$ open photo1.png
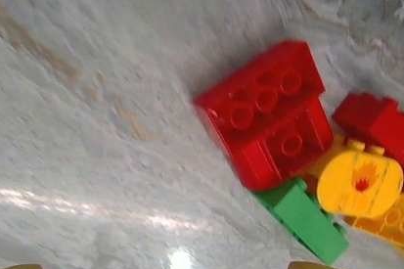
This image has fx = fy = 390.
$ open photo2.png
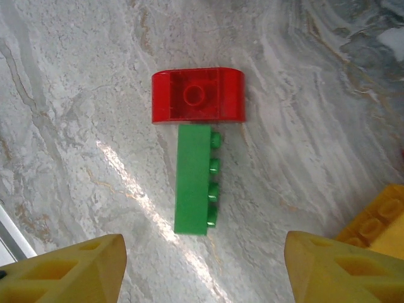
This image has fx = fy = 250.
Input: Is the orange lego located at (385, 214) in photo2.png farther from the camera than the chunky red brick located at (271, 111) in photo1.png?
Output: Nope
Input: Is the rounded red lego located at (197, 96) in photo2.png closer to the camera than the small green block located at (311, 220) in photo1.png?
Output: Yep
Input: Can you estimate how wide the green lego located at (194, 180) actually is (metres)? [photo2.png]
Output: About 0.021 metres
